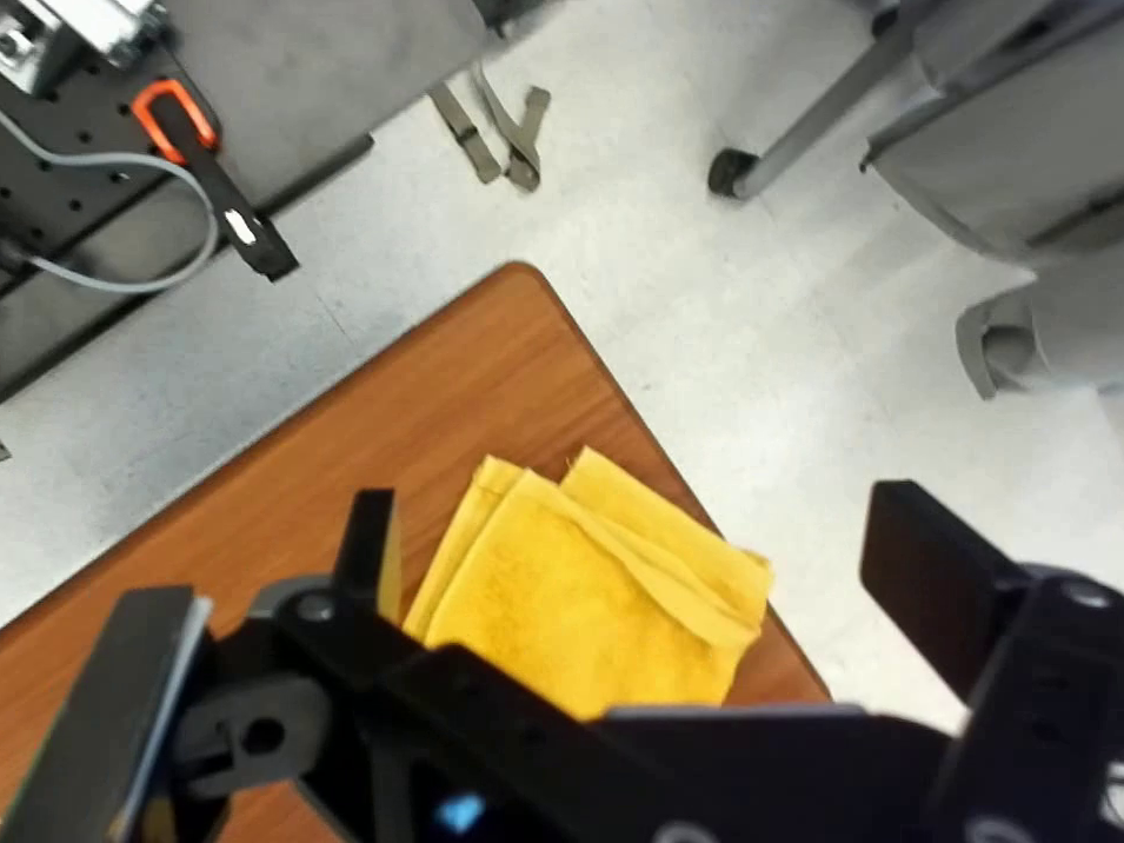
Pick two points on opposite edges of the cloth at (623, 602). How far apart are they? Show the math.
Actual span ≈ 17.5 cm
Edges: (453, 520), (739, 658)
Span in the image = √((739 − 453)² + (658 − 520)²) = 318 px
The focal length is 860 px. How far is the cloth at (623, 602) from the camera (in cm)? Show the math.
Depth = focal length × actual span ÷ span in the image = 860 × 17.5 ÷ 318 = 47.3 cm
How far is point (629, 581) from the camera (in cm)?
47.2
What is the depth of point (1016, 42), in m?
0.729
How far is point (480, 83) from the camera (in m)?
1.185
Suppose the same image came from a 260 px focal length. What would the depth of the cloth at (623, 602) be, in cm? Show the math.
Depth = focal length × actual span ÷ span in the image = 260 × 17.5 ÷ 318 = 14.3 cm
